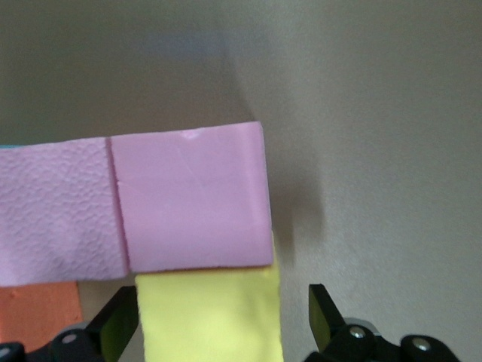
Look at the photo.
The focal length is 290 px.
open gripper how much for the pink block @ (193,186), in millimeters? -> 61 mm.
Any idea how far the orange block @ (35,311) is from the pink block @ (193,186), in millimeters? -> 125 mm.
